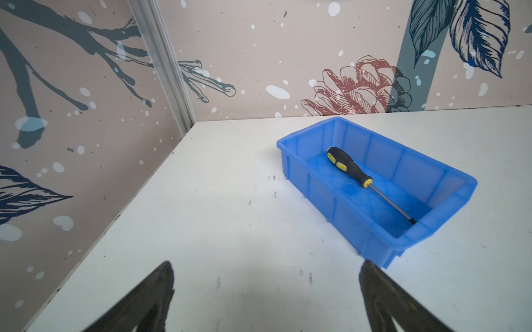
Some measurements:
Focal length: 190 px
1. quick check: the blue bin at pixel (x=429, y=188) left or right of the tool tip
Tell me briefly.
Right, no doubt.
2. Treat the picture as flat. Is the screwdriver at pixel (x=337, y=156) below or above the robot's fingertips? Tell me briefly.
The screwdriver at pixel (x=337, y=156) appears above the robot's fingertips in the picture.
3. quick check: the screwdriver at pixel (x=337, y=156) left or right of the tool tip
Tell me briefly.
Right, no doubt.
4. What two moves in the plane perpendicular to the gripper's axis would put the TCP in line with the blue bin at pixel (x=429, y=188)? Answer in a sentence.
To line the gripper up with the blue bin at pixel (x=429, y=188) in its own frame, it should move 20.3 cm right and 4.2 cm down.
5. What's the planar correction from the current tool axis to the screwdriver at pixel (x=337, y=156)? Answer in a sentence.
Move the gripper 11.6 cm right and 3.8 cm down.
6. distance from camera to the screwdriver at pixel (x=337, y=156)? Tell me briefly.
Approximately 29.9 cm.
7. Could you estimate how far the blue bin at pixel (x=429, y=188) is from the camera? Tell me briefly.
Around 22.9 cm.
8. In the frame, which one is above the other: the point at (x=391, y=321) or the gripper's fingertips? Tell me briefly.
In the frame, the gripper's fingertips are above the point at (x=391, y=321).
